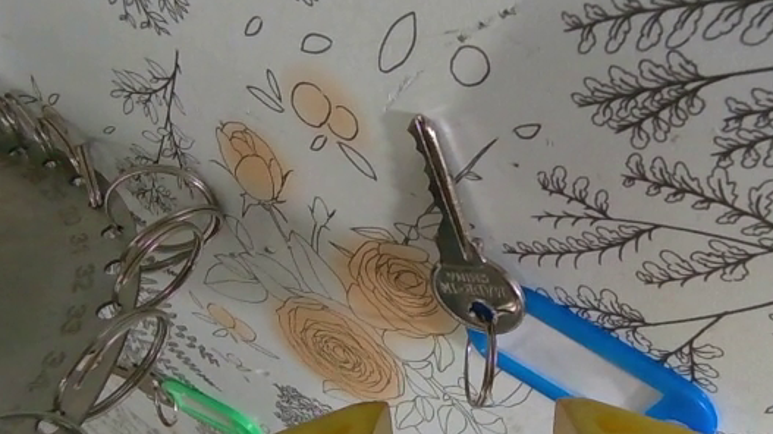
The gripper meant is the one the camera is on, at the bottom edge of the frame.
[INFO] side shift to align with the metal plate at pixel 55,254: left by 8.6 cm
[INFO] TCP to the metal plate at pixel 55,254 along tool axis: 3.4 cm
